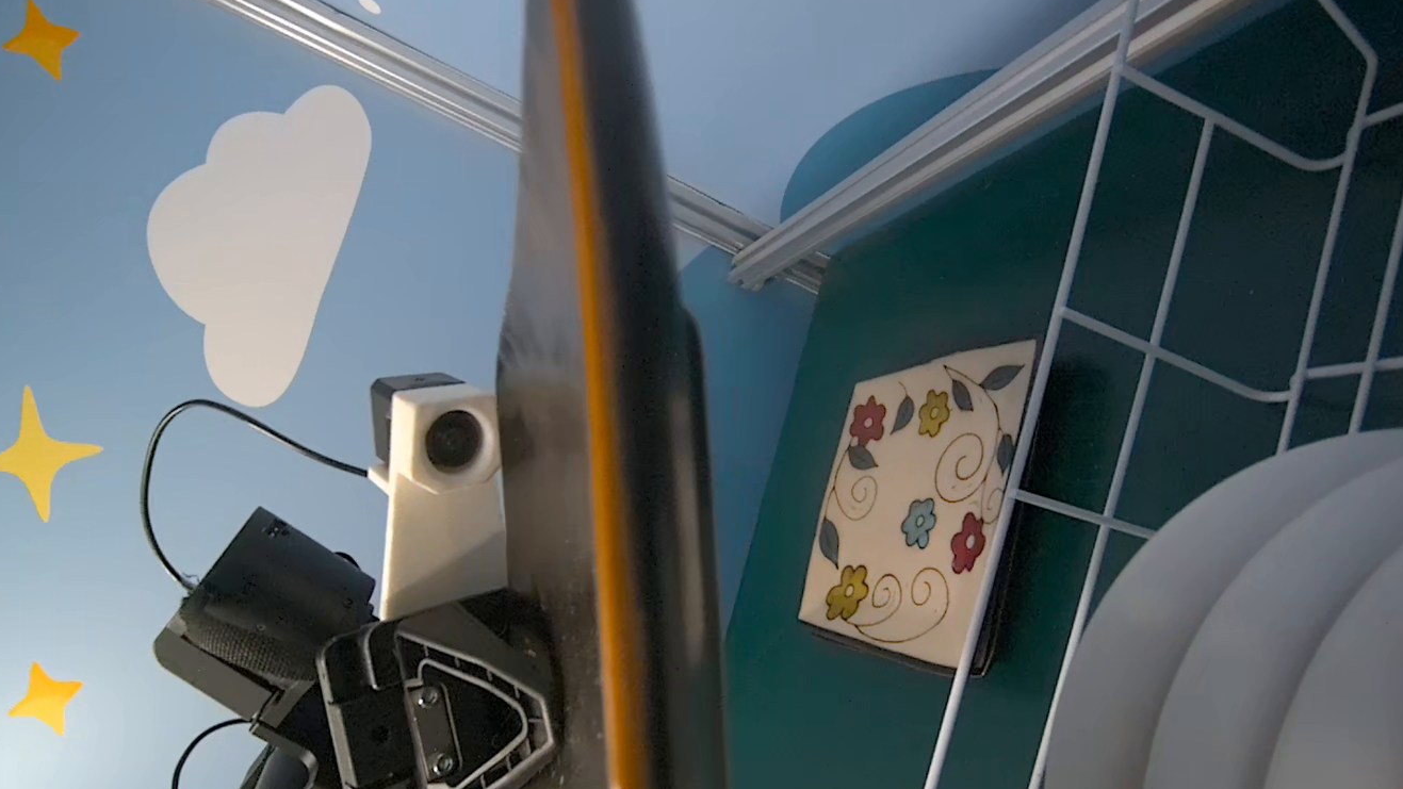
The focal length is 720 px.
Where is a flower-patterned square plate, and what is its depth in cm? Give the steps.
Position in the image: (933, 422)
Edge pixels: (880, 649), (948, 357)
Span in the image = sqrt((948 - 880)^2 + (649 - 357)^2) = 300 px
True span: about 20.9 cm
Distance from the camera = focal length * true span / span in the image = 720 * 20.9 / 300 = 50.2 cm
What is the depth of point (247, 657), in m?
0.304
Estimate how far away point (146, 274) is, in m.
0.683
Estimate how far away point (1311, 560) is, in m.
0.158
